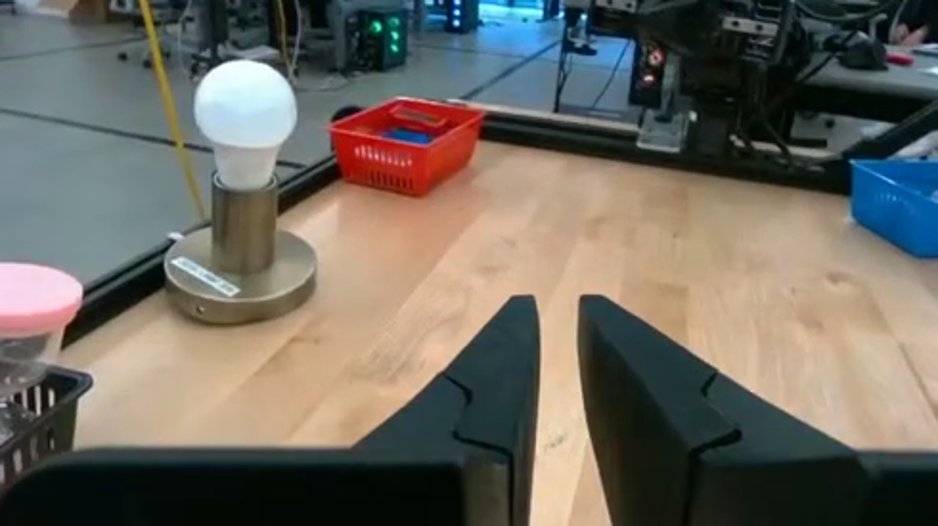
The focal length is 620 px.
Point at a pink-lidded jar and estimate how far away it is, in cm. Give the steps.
Location: (6, 303)
Edge pixels: (8, 263), (8, 396)
Span in pixels = 396 - 263 = 133 px
Actual span ~ 5.0 cm
Distance = focal length * actual span / span in pixels = 620 * 5.0 / 133 = 23.3 cm
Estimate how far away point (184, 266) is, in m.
0.399
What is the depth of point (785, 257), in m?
0.529
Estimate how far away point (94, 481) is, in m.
0.035
